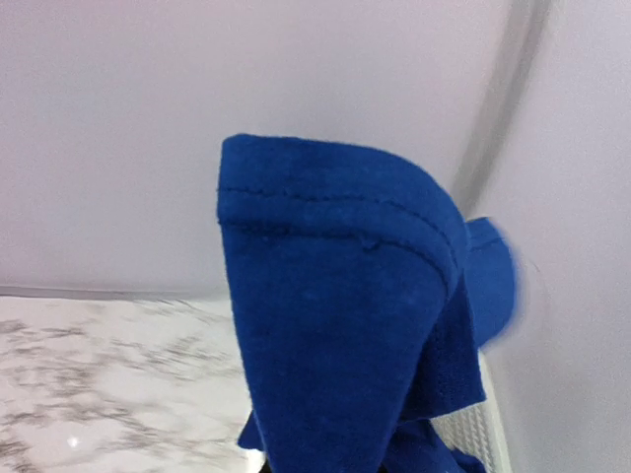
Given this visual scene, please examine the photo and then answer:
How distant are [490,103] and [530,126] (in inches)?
2.08

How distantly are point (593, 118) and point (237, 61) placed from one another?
1.028ft

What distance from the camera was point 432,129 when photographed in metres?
0.346

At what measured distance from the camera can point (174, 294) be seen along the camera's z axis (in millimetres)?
535

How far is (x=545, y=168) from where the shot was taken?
0.264m

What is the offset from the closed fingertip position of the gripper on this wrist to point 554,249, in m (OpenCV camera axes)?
(0.228, -0.037, 0.164)

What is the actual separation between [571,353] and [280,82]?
0.367 m

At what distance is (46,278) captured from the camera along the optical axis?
0.499 meters

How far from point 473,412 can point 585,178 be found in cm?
28.9

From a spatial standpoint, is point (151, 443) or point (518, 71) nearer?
point (518, 71)

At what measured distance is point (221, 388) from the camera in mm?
434

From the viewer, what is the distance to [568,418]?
21.1 centimetres

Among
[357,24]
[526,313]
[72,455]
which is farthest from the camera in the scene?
[72,455]

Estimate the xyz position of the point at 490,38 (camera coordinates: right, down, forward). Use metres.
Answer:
(0.181, -0.193, 0.264)

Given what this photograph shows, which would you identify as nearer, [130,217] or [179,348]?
[130,217]

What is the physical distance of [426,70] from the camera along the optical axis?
11.59 inches

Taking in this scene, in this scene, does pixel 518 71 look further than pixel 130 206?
No

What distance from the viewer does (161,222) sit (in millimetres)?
423

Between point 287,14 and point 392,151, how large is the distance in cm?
18.7

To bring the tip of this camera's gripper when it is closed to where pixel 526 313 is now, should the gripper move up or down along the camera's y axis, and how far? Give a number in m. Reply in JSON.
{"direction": "down", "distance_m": 0.031}

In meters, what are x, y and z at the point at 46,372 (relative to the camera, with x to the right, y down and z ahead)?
(-0.431, 0.229, 0.414)

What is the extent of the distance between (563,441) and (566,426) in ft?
0.056

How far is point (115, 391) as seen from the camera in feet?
1.356

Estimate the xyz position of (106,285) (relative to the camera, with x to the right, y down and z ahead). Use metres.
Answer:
(-0.351, 0.089, 0.520)

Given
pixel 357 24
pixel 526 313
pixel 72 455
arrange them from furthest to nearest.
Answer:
pixel 72 455
pixel 526 313
pixel 357 24

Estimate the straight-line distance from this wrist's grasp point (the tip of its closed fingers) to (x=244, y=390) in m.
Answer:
0.391

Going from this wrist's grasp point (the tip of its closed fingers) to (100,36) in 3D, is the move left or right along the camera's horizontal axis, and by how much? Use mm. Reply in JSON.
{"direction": "left", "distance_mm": 196}
